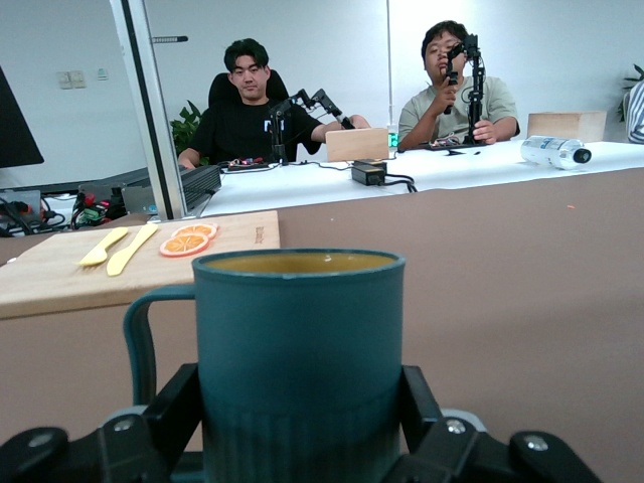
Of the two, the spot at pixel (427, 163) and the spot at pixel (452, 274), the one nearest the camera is the spot at pixel (452, 274).
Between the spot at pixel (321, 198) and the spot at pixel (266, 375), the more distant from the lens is the spot at pixel (321, 198).
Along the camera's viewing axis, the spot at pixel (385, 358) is 12.3 cm out.
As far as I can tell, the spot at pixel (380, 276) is 11.6 cm from the camera.
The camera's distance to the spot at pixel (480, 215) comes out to 55.1 cm.
